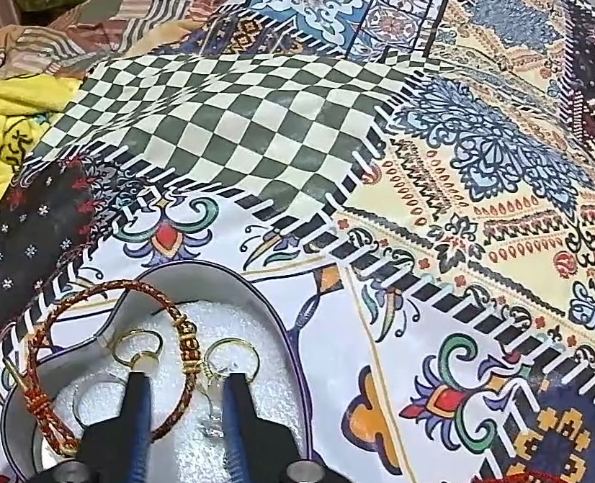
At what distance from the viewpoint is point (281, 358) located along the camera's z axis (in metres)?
0.143

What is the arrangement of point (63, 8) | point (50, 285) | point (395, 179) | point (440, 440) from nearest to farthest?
point (440, 440), point (50, 285), point (395, 179), point (63, 8)

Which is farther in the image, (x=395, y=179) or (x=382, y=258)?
(x=395, y=179)

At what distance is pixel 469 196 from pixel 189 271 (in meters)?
0.133

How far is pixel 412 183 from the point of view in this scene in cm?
20.4

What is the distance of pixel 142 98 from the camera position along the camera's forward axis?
29.5 centimetres

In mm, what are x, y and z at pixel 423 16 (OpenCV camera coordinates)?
(168, -270, 480)

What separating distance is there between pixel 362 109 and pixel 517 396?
0.505ft

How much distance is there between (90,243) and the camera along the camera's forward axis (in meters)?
0.198

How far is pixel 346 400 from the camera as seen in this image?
0.157 metres

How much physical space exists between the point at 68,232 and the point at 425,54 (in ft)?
1.340

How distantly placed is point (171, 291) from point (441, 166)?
0.465 feet

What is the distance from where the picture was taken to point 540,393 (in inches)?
6.07

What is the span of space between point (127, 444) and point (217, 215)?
0.420 feet

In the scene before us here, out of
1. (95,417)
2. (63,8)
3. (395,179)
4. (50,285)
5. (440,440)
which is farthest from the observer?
(63,8)

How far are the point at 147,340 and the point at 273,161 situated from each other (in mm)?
115

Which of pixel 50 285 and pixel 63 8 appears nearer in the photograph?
pixel 50 285

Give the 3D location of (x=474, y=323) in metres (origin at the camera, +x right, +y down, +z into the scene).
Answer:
(0.074, 0.031, 0.170)

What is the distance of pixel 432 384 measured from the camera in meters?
0.164

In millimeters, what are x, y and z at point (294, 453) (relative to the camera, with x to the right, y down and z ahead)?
(1, 44, 87)

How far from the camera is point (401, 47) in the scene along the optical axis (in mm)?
458

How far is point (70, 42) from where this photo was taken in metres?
0.729

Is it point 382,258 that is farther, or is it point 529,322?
point 382,258
